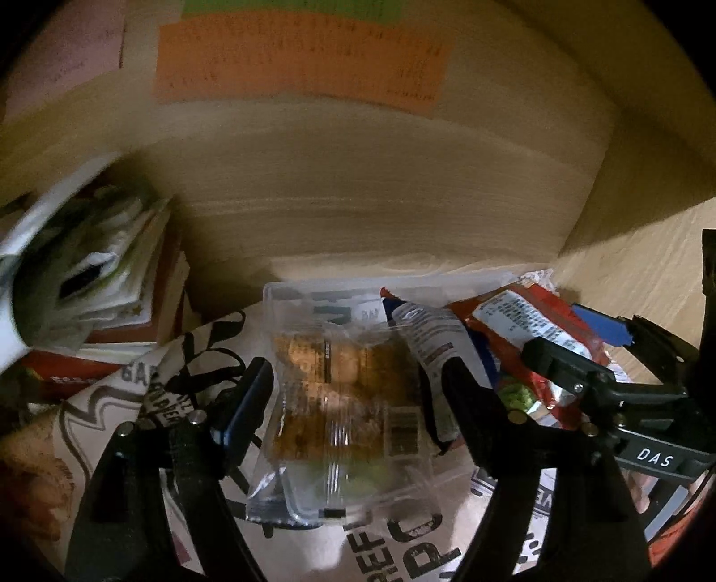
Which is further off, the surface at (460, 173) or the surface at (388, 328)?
the surface at (460, 173)
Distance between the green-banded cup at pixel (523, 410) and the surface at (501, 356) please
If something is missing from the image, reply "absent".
absent
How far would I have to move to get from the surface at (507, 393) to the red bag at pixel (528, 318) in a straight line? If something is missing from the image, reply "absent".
about 5.8 cm
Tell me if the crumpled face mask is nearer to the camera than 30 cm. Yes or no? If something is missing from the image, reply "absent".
absent
